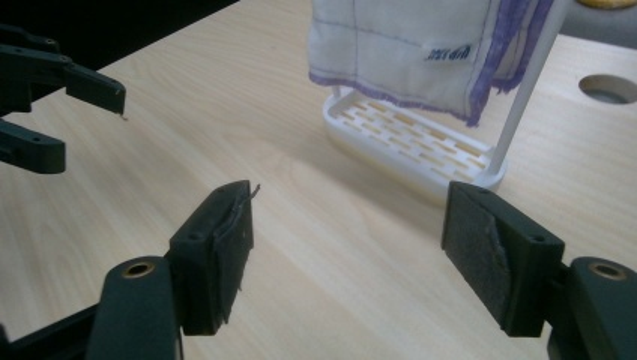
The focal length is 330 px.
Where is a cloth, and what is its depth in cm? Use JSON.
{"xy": [422, 53], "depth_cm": 18.0}
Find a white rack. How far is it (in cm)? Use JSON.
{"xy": [425, 153], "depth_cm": 27.1}
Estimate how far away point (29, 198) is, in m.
0.314
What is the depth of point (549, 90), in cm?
32.0
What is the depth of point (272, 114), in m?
0.350
